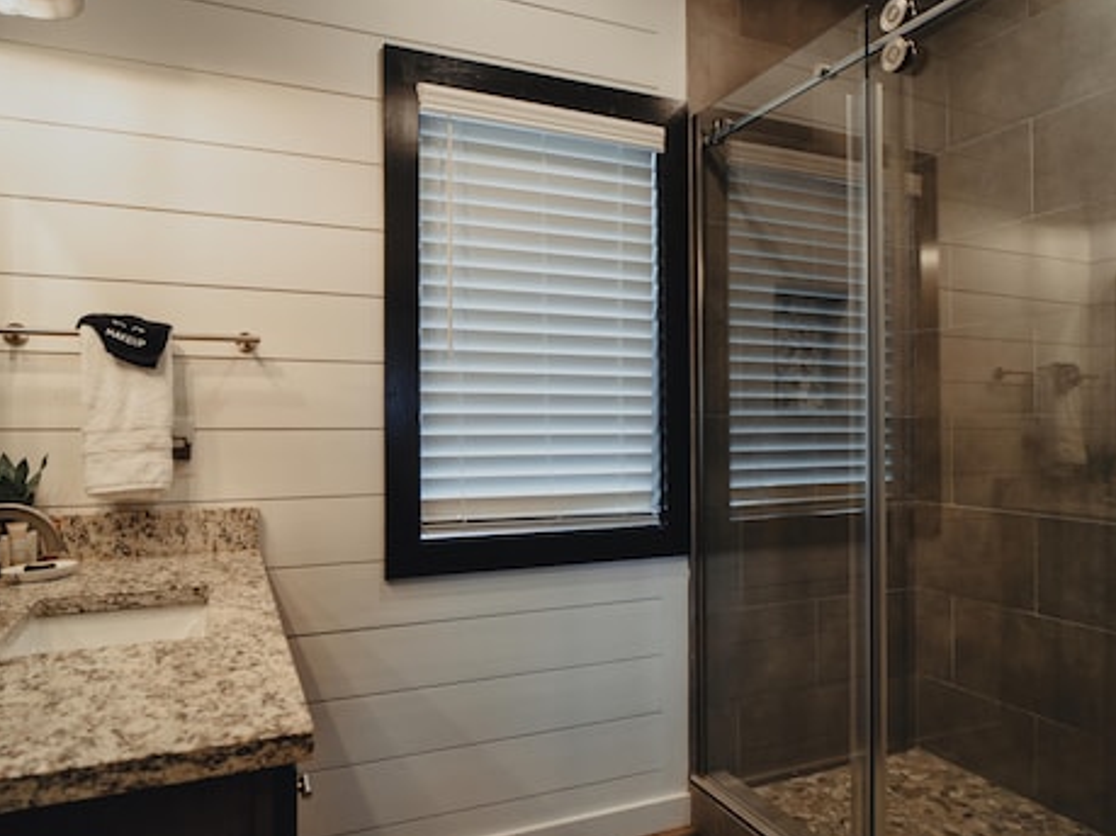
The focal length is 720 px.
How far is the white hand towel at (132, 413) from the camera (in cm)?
153.7
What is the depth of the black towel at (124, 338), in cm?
154.8
